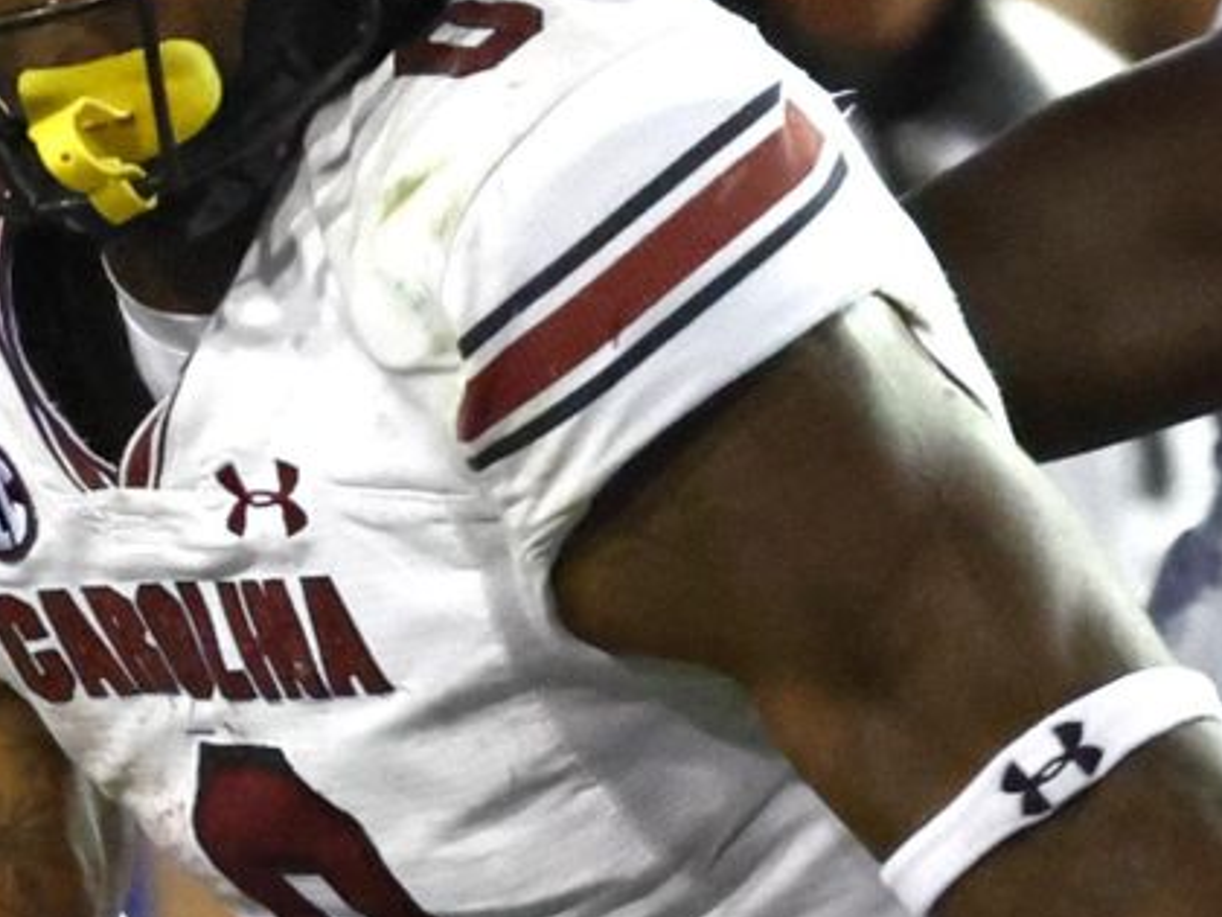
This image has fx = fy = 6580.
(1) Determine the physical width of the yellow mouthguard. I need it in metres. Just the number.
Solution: 0.07
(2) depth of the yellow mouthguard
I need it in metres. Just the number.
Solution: 2.51
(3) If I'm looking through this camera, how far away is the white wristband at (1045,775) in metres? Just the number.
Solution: 2.35
